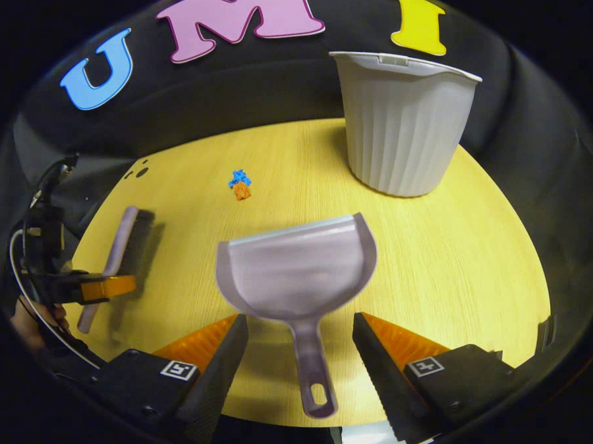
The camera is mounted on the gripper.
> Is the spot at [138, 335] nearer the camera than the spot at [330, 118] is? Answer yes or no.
Yes
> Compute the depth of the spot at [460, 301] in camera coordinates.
19.4 centimeters
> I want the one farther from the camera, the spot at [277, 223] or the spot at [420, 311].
The spot at [277, 223]
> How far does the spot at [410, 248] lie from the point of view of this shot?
26.0 centimeters
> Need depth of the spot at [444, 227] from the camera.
26.9 centimeters
